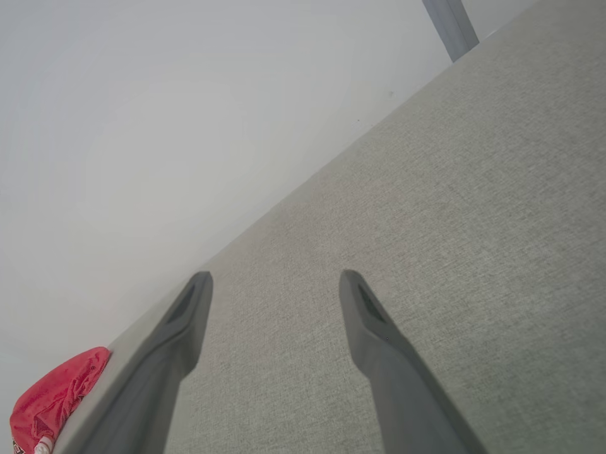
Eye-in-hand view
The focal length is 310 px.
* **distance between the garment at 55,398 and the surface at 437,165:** 27.4 inches
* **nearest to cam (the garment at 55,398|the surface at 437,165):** The surface at 437,165
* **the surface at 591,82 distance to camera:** 8.5 inches
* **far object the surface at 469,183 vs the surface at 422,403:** The surface at 469,183
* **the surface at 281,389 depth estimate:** 8.9 inches
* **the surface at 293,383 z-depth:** 8.7 inches
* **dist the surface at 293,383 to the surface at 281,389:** 0.5 inches
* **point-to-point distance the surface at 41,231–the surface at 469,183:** 30.3 inches
